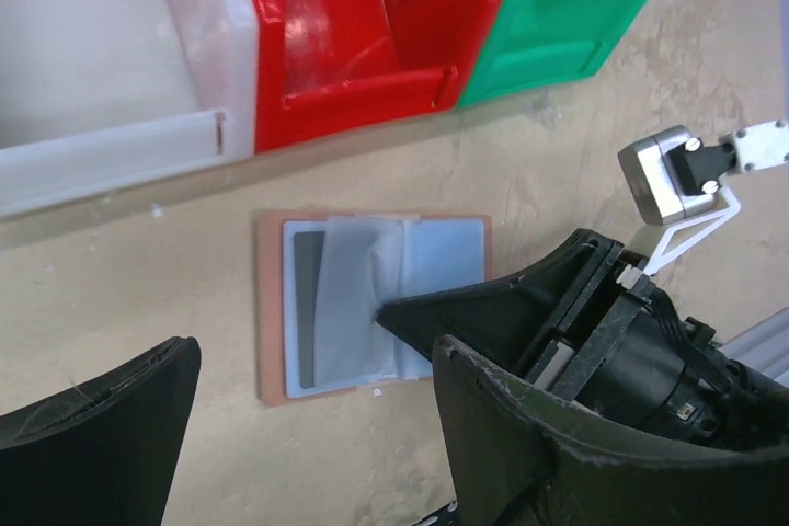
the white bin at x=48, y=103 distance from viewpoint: 0.206 m
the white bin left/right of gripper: left
